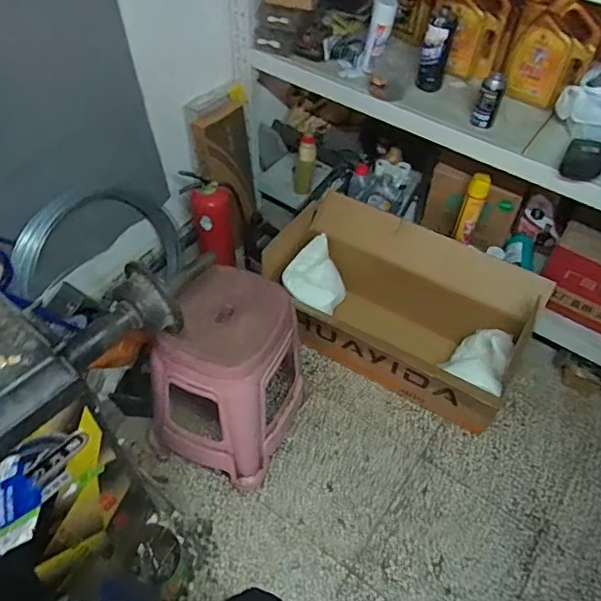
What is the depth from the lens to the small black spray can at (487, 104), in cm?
143.1
